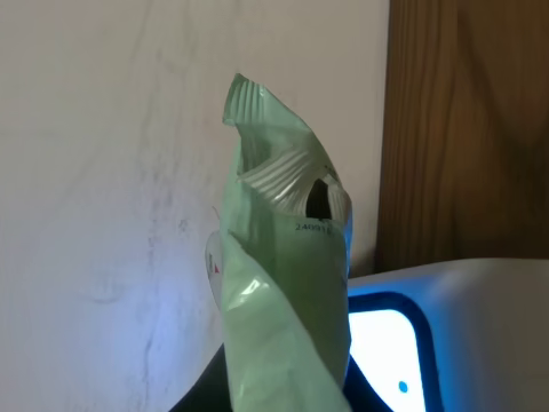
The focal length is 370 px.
sensor-to-pixel (458, 203) distance: 20.1 centimeters
camera-to-pixel (145, 262) distance: 20.0 centimeters
measured depth of pixel (209, 222): 21.4 centimeters
direct distance pixel (402, 337)–pixel (145, 262): 13.5 centimeters
